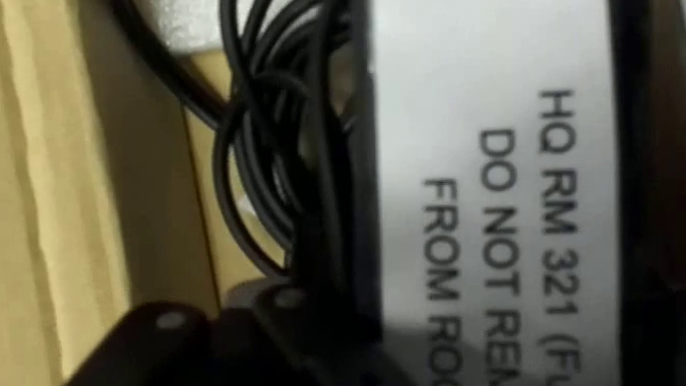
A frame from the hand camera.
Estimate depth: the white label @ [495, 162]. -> Somewhere near 11.4cm.
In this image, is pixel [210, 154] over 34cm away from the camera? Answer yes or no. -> no
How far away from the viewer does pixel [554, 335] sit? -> Its depth is about 11.6cm.
